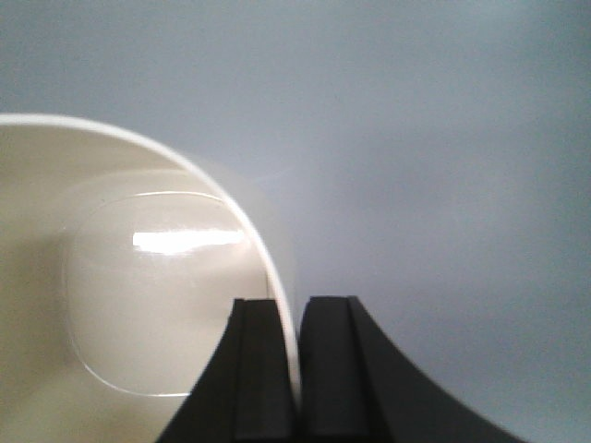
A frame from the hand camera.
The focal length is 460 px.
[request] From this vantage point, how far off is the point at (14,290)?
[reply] 15.5 cm.
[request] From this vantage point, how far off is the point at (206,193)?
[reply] 16.9 cm.
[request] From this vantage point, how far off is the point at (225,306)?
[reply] 16.8 cm.
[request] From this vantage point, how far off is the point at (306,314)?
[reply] 10.3 cm.
